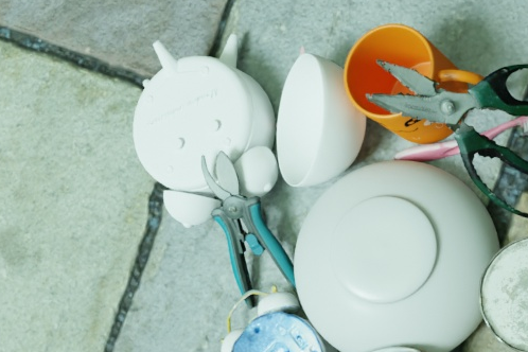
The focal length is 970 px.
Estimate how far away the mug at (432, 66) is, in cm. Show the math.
Edge pixels: (343, 70), (451, 131)
Real size across the line of sight ≈ 10.3 cm
Apparent size = √((451 − 343)² + (131 − 70)²) = 124 px
Depth = focal length × real size / apparent size = 970 × 10.3 / 124 = 80.6 cm
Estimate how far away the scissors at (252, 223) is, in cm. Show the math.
Edge pixels: (201, 156), (251, 290)
Real size across the line of sight ≈ 12.7 cm
Apparent size = √((251 − 201)² + (290 − 156)²) = 143 px
Depth = focal length × real size / apparent size = 970 × 12.7 / 143 = 86.1 cm
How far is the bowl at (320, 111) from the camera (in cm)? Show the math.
Edge pixels: (303, 50), (303, 187)
Real size across the line of sight ≈ 11.8 cm
Apparent size = 187 − 50 = 137 px
Depth = focal length × real size / apparent size = 970 × 11.8 / 137 = 83.5 cm
